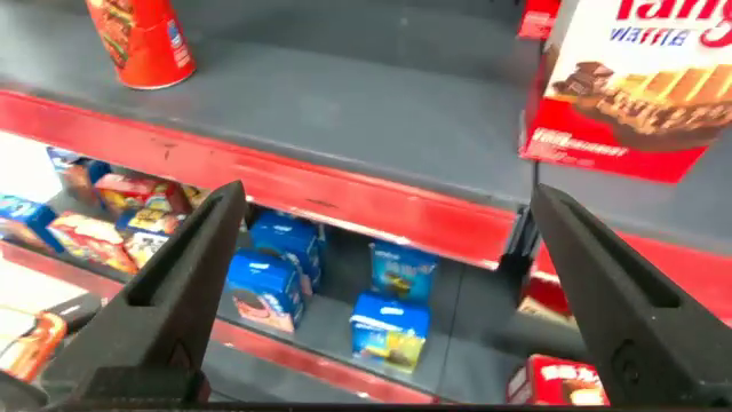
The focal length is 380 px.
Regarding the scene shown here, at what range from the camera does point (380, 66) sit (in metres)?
0.346

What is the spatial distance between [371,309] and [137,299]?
1.366 feet

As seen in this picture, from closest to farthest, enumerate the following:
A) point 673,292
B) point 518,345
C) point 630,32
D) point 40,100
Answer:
point 673,292 < point 630,32 < point 40,100 < point 518,345

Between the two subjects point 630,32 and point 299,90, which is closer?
point 630,32

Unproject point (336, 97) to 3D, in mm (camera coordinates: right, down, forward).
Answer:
(-22, -88, 311)

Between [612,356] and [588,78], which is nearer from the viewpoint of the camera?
[612,356]

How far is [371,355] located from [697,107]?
1.491ft

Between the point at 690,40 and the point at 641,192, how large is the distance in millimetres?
91

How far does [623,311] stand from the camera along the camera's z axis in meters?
0.079

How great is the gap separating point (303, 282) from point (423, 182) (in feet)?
1.303

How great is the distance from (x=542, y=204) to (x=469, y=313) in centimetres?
52.4

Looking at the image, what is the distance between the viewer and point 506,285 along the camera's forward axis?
62.5 cm

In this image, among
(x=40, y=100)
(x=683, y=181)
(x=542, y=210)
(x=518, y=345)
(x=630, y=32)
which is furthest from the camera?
(x=518, y=345)

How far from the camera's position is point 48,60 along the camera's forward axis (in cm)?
35.6

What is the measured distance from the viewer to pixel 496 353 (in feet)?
1.828

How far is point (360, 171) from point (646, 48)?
0.551ft

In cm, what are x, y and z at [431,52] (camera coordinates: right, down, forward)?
(6.6, -14.9, 36.7)

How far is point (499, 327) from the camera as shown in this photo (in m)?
0.581

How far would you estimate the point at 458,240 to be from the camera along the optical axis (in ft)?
0.807

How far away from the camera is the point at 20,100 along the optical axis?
0.316 meters

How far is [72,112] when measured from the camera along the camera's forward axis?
11.96 inches

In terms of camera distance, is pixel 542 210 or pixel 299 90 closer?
pixel 542 210

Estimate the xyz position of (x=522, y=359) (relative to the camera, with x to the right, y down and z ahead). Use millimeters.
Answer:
(232, 228, 550)
